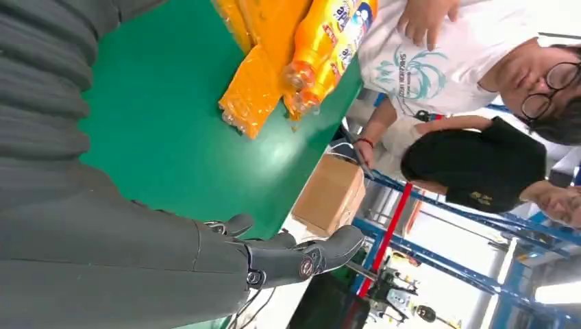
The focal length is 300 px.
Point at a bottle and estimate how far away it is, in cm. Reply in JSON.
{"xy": [323, 24], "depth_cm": 50.1}
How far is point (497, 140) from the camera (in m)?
1.309
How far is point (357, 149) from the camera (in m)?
0.903
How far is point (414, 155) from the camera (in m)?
1.485
